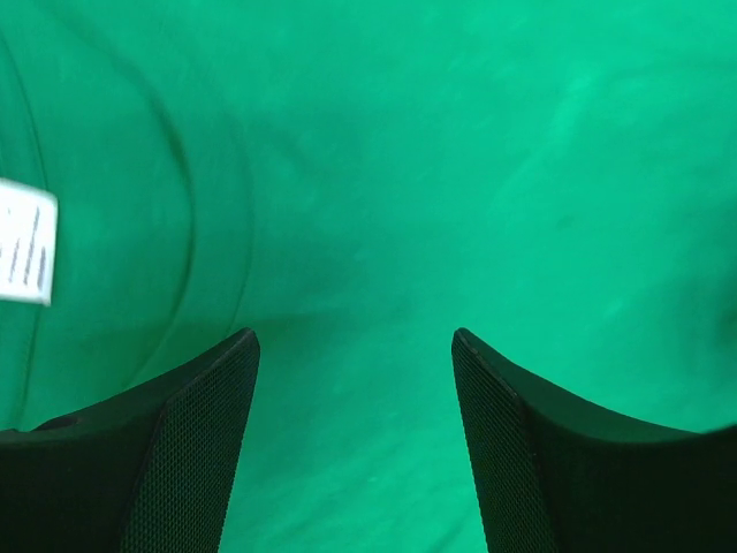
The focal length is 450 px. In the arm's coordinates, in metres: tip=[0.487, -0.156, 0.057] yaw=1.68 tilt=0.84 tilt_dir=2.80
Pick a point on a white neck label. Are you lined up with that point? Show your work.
White neck label: pixel (29, 210)
Spot straight below the gripper: (317, 317)
Offset right in the image: about -0.090 m
Offset up in the image: about 0.042 m
Image right, in the arm's axes = (cos(yaw), sin(yaw)) = (cos(1.68), sin(1.68)) = (-0.109, 0.994)
Image up, in the arm's axes = (-sin(yaw), cos(yaw)) = (-0.994, -0.109)
Move = offset right * image right + offset up * image up = -0.090 * (-0.109, 0.994) + 0.042 * (-0.994, -0.109) = (-0.032, -0.094) m
Goal = tip + move = (0.487, -0.156) + (-0.032, -0.094) = (0.455, -0.250) m
Distance to move = sqrt((-0.032)^2 + (-0.094)^2) = 0.099 m
Lined up (within 0.02 m)? 0.099 >= 0.02, so no
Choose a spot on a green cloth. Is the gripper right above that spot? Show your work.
Green cloth: pixel (354, 181)
Spot straight below the gripper: (317, 317)
Offset right in the image: about 0.016 m
Offset up in the image: about 0.054 m
Image right, in the arm's axes = (cos(yaw), sin(yaw)) = (cos(1.68), sin(1.68)) = (-0.109, 0.994)
Image up, in the arm's axes = (-sin(yaw), cos(yaw)) = (-0.994, -0.109)
Move = offset right * image right + offset up * image up = 0.016 * (-0.109, 0.994) + 0.054 * (-0.994, -0.109) = (-0.055, 0.010) m
Goal = tip + move = (0.487, -0.156) + (-0.055, 0.010) = (0.432, -0.146) m
Distance to move = sqrt((-0.055)^2 + 0.010^2) = 0.056 m
Lined up (within 0.02 m)? 0.056 >= 0.02, so no
